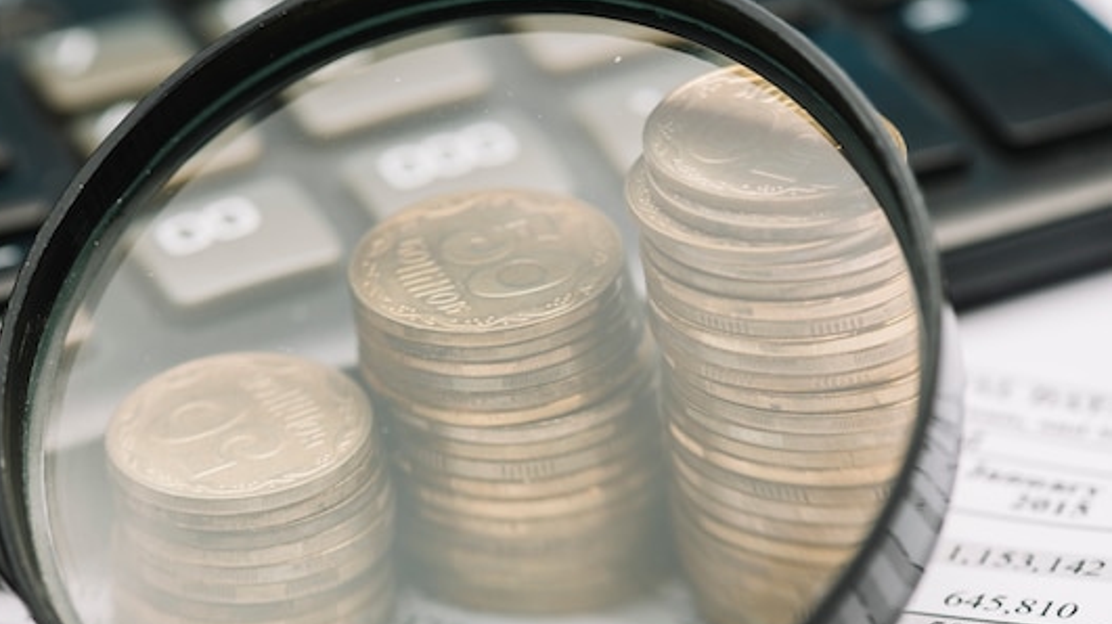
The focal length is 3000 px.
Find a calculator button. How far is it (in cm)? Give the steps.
Position in the image: (455, 162)
Edges: (344, 176), (556, 151)
Apparent span = sqrt((556 - 344)^2 + (176 - 151)^2) = 213 px
Physical span ≈ 1.8 cm
Distance from the camera = focal length * physical span / apparent span = 3000 * 1.8 / 213 = 25.4 cm
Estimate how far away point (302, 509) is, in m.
0.233
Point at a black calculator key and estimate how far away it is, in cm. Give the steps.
Position in the image: (897, 101)
Edges: (826, 28), (955, 166)
Apparent span = sqrt((955 - 826)^2 + (166 - 28)^2) = 189 px
Physical span ≈ 1.8 cm
Distance from the camera = focal length * physical span / apparent span = 3000 * 1.8 / 189 = 28.6 cm
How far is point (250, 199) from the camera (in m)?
0.268
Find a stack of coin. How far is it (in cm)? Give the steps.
Position in the image: (769, 344)
Edges: (740, 68), (794, 620)
Apparent span = sqrt((794 - 740)^2 + (620 - 68)^2) = 555 px
Physical span ≈ 4.2 cm
Distance from the camera = focal length * physical span / apparent span = 3000 * 4.2 / 555 = 22.7 cm
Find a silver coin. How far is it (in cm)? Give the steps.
Position in the image: (484, 266)
Edges: (350, 283), (623, 252)
Apparent span = sqrt((623 - 350)^2 + (283 - 252)^2) = 275 px
Physical span ≈ 2.2 cm
Distance from the camera = focal length * physical span / apparent span = 3000 * 2.2 / 275 = 24.0 cm
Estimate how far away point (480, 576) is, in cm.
23.5
